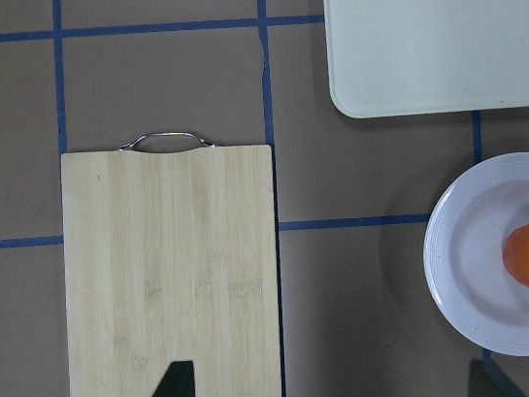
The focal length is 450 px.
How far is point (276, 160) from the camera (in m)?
0.53
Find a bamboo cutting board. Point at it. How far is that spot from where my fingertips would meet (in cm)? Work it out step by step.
Where the fingertips would meet: pixel (327, 371), depth ≈ 16.0 cm
Bamboo cutting board: pixel (169, 286), depth ≈ 51.8 cm
Ahead = object depth - fingertip depth = 51.8 - 16.0 = 35.8 cm
Right of the fingertips ≈ -15.4 cm
Down from the fingertips ≈ 3.0 cm
Total distance = √(ahead² + right² + down²) = √(35.8² + (-15.4)² + 3.0²) = 39.1 cm
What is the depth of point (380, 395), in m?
0.53
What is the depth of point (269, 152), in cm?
51.9
